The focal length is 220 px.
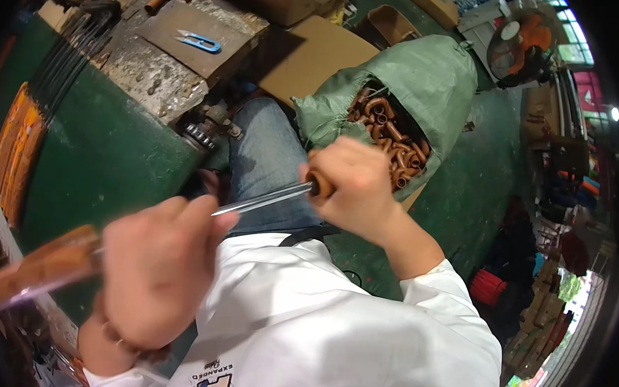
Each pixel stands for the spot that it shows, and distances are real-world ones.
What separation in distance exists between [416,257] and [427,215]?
142.8 cm

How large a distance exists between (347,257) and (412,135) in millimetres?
941

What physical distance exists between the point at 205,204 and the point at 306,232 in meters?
0.33

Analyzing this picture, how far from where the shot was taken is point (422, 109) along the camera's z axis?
548mm

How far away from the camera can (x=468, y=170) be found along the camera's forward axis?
1619mm

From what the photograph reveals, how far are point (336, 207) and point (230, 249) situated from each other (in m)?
0.27

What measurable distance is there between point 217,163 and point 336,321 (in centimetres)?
103.1

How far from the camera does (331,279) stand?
1.047ft

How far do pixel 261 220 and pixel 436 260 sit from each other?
345 millimetres

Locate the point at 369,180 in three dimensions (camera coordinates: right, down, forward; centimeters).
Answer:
(5.3, -1.2, 19.0)

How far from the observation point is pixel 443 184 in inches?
60.92

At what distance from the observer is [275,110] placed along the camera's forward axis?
1.630 feet

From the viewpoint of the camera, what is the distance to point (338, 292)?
0.988ft

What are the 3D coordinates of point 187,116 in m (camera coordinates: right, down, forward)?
(-0.224, -0.148, 0.348)

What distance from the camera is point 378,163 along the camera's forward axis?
7.81 inches

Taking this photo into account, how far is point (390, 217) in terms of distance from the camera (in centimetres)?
24.5

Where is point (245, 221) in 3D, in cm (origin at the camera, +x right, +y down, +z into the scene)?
(-13.5, 5.9, 44.6)

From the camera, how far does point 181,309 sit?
0.11 meters
